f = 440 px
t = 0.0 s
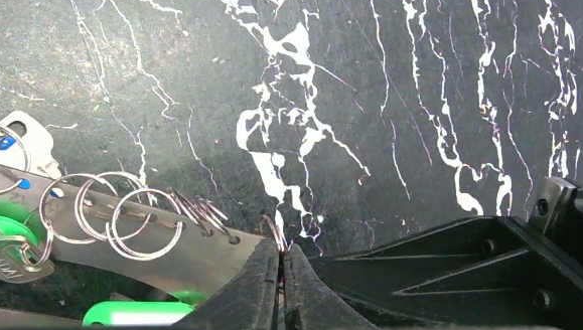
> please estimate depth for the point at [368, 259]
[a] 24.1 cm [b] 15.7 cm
b
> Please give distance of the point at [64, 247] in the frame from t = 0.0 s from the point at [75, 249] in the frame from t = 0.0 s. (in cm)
0.4 cm
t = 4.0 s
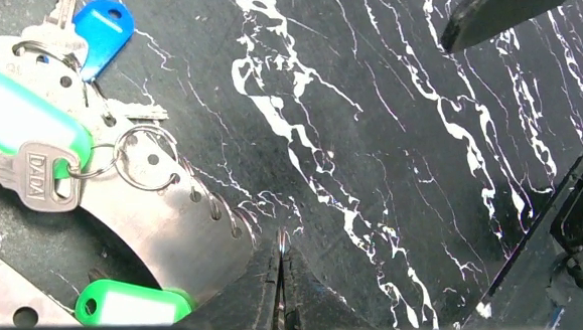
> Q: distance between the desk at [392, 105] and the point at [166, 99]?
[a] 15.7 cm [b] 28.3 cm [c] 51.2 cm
a
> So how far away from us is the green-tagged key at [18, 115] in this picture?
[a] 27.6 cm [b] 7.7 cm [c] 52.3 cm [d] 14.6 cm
d
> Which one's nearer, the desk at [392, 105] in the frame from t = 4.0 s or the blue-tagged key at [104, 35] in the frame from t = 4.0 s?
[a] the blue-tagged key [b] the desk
a
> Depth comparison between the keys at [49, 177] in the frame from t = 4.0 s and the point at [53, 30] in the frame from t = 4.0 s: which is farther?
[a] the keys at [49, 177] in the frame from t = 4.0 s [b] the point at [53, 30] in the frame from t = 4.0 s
b
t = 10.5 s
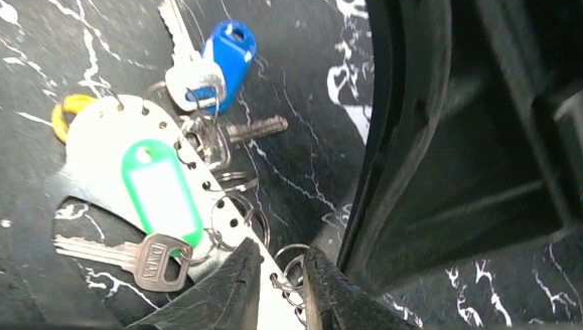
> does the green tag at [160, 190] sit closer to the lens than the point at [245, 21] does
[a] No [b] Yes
b
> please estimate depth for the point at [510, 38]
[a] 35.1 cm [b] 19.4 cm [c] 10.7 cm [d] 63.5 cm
c
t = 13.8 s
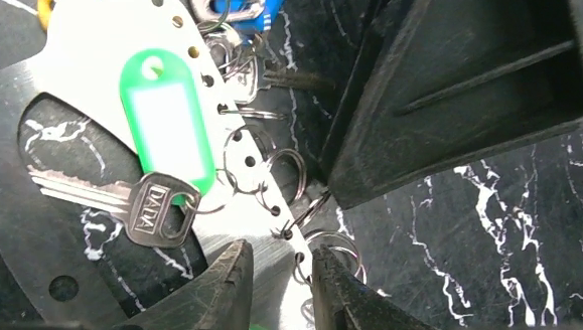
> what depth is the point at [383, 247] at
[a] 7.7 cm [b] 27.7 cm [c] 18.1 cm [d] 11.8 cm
c
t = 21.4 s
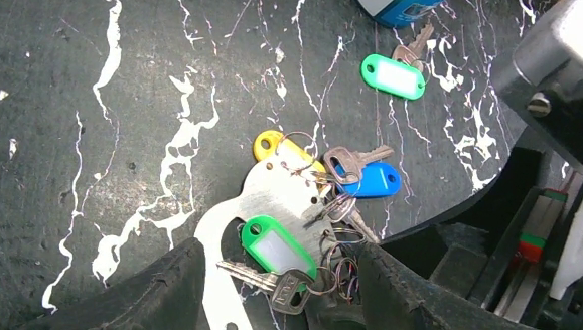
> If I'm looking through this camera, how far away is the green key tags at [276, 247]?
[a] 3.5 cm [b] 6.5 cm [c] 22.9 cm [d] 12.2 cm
c
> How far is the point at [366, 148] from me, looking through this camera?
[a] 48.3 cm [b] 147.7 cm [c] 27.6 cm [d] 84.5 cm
c
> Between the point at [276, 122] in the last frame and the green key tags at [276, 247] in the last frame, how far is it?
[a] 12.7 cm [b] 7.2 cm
b
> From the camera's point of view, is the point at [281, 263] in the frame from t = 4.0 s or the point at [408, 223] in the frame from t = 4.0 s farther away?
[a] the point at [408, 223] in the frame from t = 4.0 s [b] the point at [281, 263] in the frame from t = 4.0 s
a
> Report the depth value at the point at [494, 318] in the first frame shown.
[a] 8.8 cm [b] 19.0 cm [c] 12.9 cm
c
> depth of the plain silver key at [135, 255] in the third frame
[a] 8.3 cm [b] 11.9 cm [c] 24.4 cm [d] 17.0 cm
d
